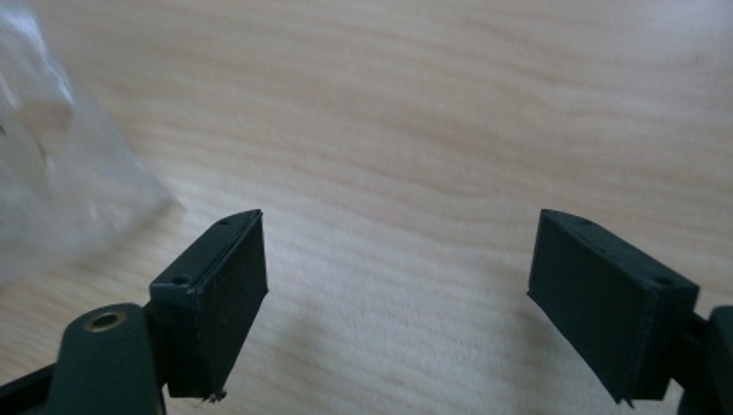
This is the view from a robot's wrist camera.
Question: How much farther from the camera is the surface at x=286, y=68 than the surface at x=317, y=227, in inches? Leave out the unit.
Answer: 1.7

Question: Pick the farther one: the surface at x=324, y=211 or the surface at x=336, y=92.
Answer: surface at x=336, y=92

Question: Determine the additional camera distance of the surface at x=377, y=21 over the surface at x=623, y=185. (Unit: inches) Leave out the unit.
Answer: 2.3

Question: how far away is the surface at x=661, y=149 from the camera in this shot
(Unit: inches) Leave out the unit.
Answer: 5.3

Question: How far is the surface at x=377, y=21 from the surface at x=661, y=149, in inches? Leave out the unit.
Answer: 5.3

